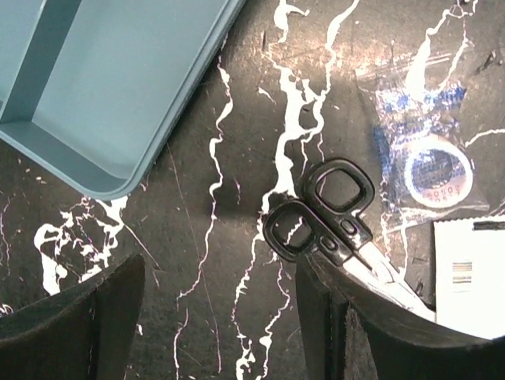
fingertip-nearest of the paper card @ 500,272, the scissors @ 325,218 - the scissors
